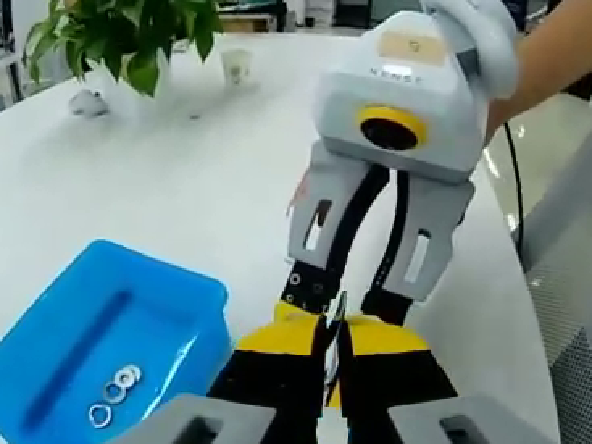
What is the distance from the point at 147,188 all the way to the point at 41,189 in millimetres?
179

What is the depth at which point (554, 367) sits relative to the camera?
0.204 meters

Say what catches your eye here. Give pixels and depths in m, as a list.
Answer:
- potted plant [137,8]: 0.368 m

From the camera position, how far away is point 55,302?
194mm

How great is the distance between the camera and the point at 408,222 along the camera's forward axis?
0.161m

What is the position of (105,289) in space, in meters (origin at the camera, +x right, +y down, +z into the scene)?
(-0.155, 0.061, 0.243)

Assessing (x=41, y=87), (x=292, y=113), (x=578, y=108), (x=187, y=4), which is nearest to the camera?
(x=187, y=4)

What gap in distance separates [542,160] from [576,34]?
98.56 inches

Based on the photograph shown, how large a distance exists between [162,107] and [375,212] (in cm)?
49.7

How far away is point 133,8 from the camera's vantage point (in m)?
0.372

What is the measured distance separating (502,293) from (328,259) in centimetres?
18.5

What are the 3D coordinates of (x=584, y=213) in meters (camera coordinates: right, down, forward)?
(0.263, 0.007, 0.229)

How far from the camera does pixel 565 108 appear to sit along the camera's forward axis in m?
3.103

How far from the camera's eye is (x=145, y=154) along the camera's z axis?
0.464 meters

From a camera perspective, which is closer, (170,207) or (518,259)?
(518,259)

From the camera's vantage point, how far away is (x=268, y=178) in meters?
0.409

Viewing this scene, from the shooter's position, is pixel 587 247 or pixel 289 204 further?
pixel 289 204

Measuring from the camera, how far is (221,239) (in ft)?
1.058
